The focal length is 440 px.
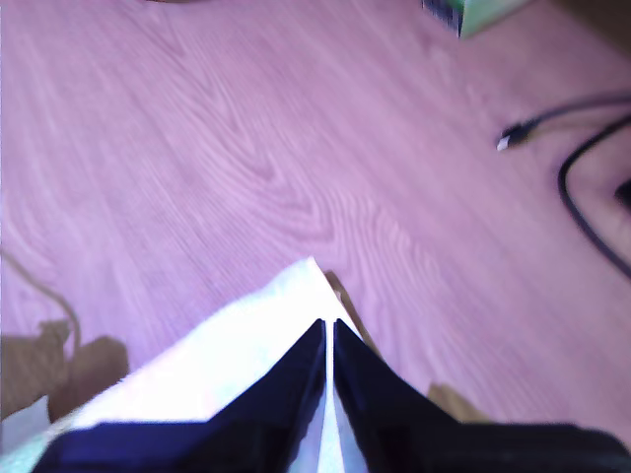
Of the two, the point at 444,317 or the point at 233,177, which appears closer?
the point at 444,317

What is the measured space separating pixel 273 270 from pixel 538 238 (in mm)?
160

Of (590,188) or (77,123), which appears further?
(77,123)

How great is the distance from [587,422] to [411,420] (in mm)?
192

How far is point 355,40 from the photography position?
0.358 meters

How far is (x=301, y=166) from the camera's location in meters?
0.307

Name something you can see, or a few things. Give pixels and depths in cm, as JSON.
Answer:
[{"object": "table", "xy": [583, 188], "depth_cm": 27.8}, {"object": "tea towel", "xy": [246, 346], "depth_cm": 25.2}]

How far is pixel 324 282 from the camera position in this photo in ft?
0.870

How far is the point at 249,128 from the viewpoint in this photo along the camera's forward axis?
0.327 metres

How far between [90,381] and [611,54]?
0.409m

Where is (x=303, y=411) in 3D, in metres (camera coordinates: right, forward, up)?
(-0.004, 0.084, -0.032)

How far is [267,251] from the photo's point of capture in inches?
10.98

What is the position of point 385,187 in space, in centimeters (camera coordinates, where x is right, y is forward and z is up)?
(4.1, 29.2, 3.4)

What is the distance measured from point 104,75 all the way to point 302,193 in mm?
209

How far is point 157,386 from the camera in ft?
0.806

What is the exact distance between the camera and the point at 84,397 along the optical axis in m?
0.248

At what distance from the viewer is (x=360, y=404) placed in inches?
3.31

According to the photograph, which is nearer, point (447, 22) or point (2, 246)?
point (2, 246)
